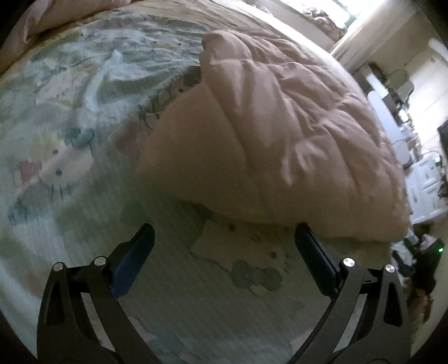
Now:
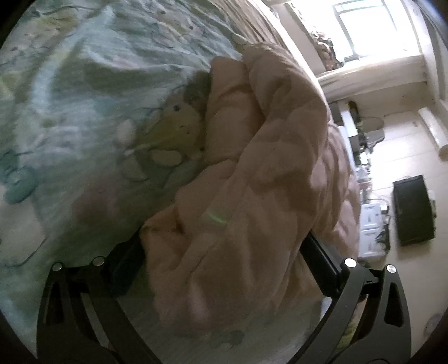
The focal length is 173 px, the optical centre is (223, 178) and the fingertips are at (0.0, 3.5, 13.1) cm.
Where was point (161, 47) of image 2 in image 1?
[161, 62]
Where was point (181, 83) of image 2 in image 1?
[178, 74]
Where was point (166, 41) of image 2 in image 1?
[163, 58]
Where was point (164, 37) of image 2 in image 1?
[161, 56]
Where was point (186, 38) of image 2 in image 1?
[178, 52]
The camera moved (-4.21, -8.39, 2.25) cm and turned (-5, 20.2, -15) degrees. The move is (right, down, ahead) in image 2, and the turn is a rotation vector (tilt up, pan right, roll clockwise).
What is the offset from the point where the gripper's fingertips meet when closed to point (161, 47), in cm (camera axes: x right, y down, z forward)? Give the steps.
Match in image 1: (161, 62)
Lens distortion: too large to triangulate
Depth ≈ 12.8 cm
Right of the camera ≈ -6.3 cm
Down from the camera ≈ -13.2 cm
Offset = (right, down, depth) - fingertips = (-6.3, -13.2, 12.8) - (0.0, 3.5, 13.1) = (-6.3, -16.7, -0.3) cm
Between the fingers? no
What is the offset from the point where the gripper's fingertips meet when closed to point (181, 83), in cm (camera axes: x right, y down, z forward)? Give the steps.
Match in image 1: (178, 74)
Lens distortion: too large to triangulate
Depth ≈ 13.0 cm
Right of the camera ≈ -3.6 cm
Down from the camera ≈ -8.3 cm
Offset = (right, down, depth) - fingertips = (-3.6, -8.3, 13.0) - (0.0, 3.5, 13.1) = (-3.6, -11.8, -0.1) cm
Between the fingers? no
